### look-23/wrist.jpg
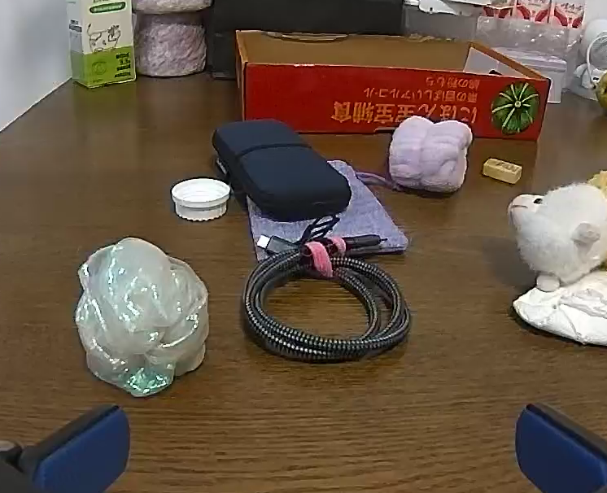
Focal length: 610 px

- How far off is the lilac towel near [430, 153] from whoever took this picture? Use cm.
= 45.0
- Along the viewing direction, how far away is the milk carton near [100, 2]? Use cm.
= 71.3
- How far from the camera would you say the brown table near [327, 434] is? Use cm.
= 25.1
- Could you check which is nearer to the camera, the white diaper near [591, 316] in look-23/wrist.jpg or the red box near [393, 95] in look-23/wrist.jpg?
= white diaper
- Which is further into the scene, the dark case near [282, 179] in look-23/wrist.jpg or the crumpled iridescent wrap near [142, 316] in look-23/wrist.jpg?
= dark case
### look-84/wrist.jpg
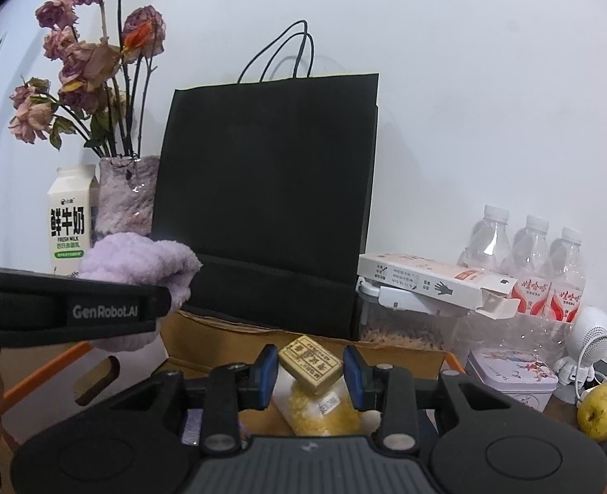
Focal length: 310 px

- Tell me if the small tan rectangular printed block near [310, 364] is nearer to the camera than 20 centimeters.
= Yes
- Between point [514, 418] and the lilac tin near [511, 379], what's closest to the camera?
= point [514, 418]
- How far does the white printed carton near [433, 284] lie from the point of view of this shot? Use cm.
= 24.9
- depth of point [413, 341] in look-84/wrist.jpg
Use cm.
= 28.9
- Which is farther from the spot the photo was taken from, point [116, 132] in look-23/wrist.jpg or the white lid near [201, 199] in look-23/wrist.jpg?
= point [116, 132] in look-23/wrist.jpg
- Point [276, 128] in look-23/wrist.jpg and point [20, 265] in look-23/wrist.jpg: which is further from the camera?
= point [276, 128] in look-23/wrist.jpg
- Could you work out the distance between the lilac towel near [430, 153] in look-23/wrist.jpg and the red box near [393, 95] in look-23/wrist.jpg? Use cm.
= 15.6
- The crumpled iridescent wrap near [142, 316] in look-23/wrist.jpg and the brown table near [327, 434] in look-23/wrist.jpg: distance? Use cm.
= 9.3
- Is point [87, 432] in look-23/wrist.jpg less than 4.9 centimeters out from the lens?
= No
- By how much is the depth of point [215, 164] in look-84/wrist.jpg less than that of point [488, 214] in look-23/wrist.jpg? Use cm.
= 14.2
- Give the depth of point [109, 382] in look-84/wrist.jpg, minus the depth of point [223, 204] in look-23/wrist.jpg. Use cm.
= -20.5
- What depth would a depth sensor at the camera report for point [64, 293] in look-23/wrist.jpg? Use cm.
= 33.6
